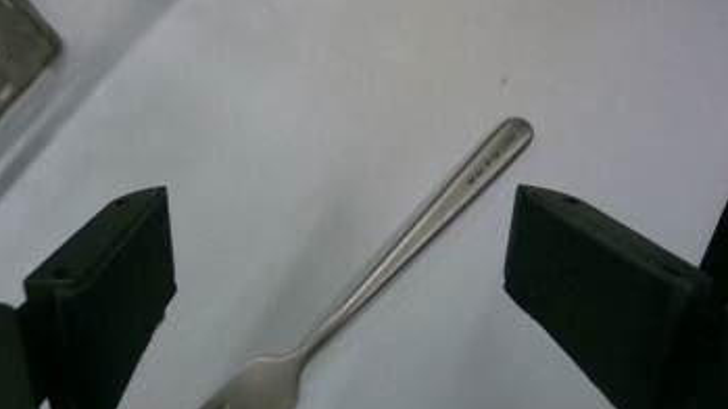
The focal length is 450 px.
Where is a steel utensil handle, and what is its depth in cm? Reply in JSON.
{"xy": [507, 140], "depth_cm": 18.2}
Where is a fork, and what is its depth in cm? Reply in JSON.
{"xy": [253, 403], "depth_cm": 15.4}
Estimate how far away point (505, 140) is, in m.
0.182
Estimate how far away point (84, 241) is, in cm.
7.7
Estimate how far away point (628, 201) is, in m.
0.175
